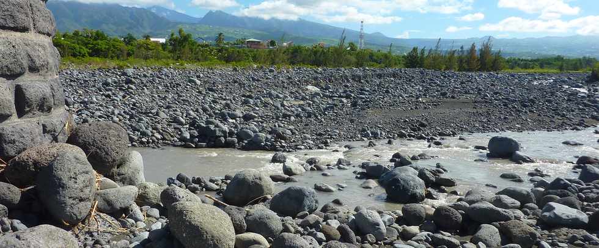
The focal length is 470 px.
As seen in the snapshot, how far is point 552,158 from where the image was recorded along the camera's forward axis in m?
11.4

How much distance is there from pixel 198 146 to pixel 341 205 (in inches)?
203

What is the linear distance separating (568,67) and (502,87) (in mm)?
37922

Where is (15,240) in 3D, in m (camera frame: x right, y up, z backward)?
(-1.98, -0.81, -3.25)

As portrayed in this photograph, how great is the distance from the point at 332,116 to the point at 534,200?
8.73 meters

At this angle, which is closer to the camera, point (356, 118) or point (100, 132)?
point (100, 132)

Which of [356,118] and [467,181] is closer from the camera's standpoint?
[467,181]

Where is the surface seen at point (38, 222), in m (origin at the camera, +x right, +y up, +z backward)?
(-2.32, -0.88, -4.15)

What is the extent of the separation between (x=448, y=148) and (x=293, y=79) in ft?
40.7

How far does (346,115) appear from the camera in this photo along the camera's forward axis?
52.7 ft

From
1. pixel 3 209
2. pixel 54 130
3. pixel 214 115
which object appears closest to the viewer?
pixel 3 209

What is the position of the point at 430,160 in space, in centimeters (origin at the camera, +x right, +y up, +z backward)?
(301, -83, -1072)

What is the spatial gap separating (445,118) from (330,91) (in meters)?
6.42

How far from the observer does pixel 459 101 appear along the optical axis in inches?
826

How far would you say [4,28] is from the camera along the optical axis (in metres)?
4.10

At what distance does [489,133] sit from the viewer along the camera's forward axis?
14656mm

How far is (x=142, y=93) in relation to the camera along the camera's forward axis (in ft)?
51.8

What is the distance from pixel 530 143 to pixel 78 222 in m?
12.6

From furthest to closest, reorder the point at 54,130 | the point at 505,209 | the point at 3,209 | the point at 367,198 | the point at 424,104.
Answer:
the point at 424,104 → the point at 367,198 → the point at 505,209 → the point at 54,130 → the point at 3,209

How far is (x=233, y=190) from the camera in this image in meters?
6.93

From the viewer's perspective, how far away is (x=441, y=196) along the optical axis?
7.89 m

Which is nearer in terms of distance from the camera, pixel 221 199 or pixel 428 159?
pixel 221 199

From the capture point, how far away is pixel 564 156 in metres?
11.7
